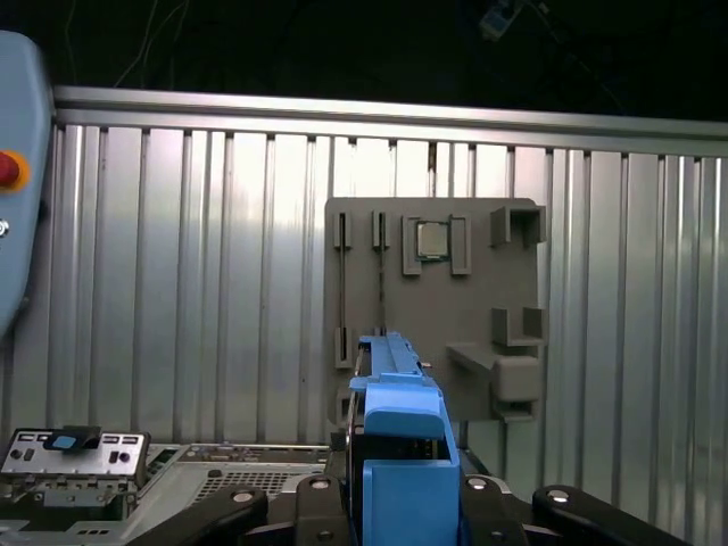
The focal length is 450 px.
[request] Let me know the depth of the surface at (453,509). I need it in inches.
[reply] 3.9 in.
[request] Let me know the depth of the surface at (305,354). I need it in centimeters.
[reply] 43.6 cm.
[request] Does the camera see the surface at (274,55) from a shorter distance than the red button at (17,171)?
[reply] Nope.
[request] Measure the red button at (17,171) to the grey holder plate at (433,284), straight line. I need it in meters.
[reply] 0.382 m.
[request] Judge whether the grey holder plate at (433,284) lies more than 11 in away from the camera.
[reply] Yep.
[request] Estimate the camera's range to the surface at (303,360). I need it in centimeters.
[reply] 43.6 cm.
